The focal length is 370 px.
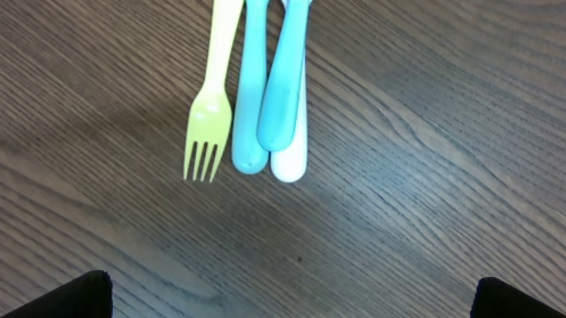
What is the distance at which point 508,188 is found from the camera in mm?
231

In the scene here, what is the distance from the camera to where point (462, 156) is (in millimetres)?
232

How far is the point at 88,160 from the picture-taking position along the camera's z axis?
23.1 centimetres

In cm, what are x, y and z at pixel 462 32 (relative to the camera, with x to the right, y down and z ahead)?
(11.6, -8.2, 23.4)

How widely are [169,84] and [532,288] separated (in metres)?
0.264

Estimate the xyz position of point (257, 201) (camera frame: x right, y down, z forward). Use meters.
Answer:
(-0.015, 0.026, 0.231)

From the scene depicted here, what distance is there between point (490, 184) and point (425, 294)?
82mm

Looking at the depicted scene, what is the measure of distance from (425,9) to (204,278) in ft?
0.723

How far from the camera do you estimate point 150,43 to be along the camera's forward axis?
0.764 feet

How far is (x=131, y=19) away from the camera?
0.233 m

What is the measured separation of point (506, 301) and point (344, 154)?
0.156m

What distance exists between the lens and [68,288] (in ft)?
0.266

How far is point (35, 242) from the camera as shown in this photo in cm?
22.9

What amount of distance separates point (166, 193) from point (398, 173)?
0.145m

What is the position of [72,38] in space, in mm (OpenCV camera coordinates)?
(-131, -75, 233)

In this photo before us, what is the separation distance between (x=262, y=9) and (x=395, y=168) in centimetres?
12.8

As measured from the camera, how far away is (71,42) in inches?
9.16

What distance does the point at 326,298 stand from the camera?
229mm
